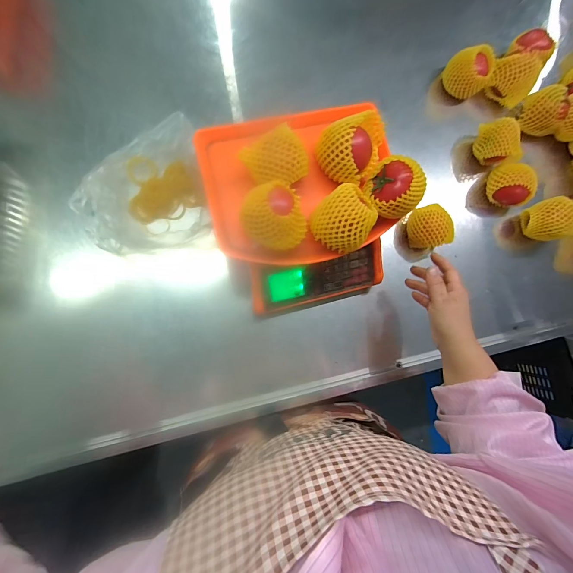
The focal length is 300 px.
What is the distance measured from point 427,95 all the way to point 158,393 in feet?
2.582

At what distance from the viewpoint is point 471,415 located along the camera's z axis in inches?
14.68

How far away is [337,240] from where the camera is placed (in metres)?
0.405

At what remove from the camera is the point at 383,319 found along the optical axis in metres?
0.672

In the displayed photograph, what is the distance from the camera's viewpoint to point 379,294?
2.173ft

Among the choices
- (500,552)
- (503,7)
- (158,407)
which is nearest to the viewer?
(500,552)

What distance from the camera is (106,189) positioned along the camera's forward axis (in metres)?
0.485

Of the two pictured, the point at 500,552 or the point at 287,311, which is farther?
the point at 287,311

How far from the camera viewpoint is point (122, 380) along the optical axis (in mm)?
492

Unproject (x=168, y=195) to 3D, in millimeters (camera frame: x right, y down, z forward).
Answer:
(-208, -161, 536)

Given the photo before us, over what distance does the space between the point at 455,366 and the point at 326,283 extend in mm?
228

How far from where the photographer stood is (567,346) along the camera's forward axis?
0.781 meters

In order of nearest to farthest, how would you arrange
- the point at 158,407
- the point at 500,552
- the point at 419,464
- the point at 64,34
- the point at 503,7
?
the point at 500,552 → the point at 419,464 → the point at 158,407 → the point at 64,34 → the point at 503,7

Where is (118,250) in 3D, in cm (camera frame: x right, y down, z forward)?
(-28.0, -6.0, 50.8)

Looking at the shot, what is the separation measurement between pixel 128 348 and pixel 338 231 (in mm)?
386

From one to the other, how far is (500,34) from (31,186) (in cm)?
99.5

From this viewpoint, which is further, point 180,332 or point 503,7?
point 503,7

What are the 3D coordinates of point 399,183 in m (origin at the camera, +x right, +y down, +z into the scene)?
(0.151, -0.138, 0.408)

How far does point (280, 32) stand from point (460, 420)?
0.776 metres

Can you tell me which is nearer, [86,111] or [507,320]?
[86,111]

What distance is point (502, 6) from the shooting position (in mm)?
651

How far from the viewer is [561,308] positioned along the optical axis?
0.602m

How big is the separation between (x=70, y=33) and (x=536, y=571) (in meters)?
0.907
